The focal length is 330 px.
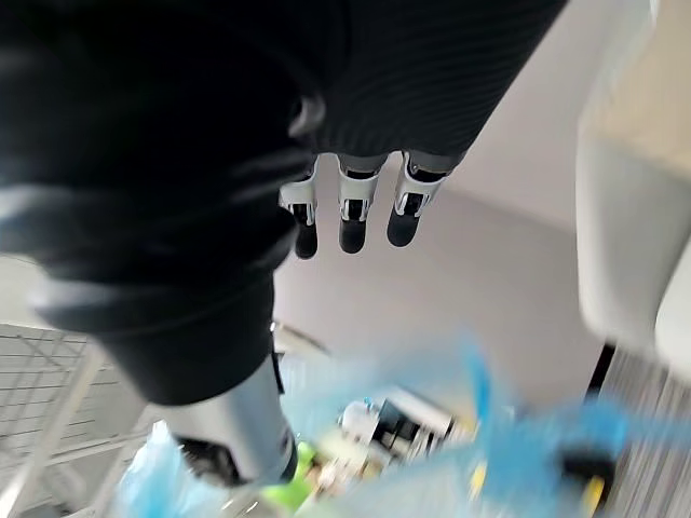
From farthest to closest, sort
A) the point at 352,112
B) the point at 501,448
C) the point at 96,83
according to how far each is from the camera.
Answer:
the point at 501,448 → the point at 352,112 → the point at 96,83

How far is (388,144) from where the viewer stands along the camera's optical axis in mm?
74

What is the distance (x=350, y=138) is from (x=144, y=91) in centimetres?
4.0

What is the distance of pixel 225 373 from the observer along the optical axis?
0.217 ft

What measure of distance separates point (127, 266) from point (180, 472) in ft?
0.620

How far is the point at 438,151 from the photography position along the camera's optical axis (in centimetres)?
7.8

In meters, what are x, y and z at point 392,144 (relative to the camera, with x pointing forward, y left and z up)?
(0.075, -0.013, 0.029)

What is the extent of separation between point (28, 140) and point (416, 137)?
66 mm

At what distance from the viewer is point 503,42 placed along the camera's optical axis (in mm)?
52

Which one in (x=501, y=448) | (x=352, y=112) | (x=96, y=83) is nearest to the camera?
(x=96, y=83)

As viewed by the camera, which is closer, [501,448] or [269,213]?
[269,213]

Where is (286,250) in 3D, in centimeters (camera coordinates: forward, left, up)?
(6.6, 1.0, 0.4)

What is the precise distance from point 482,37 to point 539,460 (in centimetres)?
24.1

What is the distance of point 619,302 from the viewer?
770mm

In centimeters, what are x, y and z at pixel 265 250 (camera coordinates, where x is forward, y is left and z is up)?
(6.3, 1.3, 0.4)

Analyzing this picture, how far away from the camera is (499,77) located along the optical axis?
0.060 m

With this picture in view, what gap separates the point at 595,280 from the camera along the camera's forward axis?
798 mm

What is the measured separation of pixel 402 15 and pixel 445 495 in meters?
0.242

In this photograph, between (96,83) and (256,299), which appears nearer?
(96,83)

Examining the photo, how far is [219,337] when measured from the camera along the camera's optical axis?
0.063 m

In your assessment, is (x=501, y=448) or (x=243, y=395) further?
(x=501, y=448)

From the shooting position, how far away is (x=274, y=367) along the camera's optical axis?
8.4 centimetres
